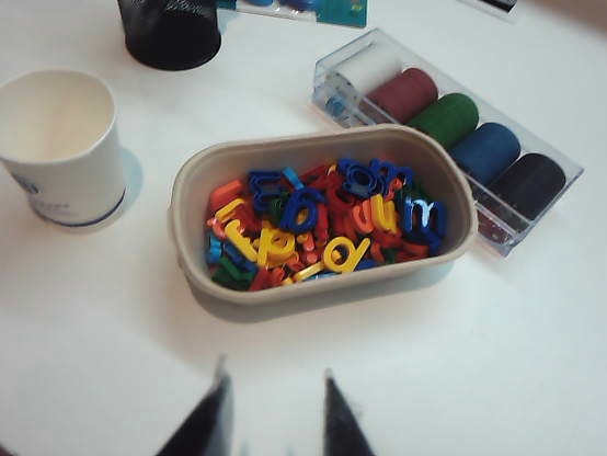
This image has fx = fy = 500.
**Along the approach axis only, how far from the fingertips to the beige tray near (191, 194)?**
20.5 cm from the fingertips.

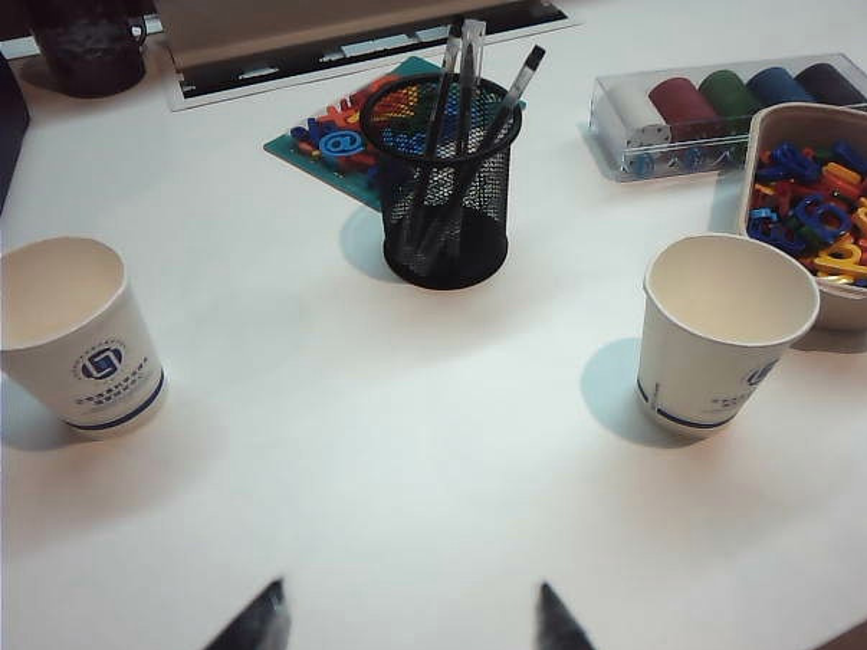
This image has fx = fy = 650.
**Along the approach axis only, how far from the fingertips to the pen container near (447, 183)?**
28.4 cm from the fingertips.

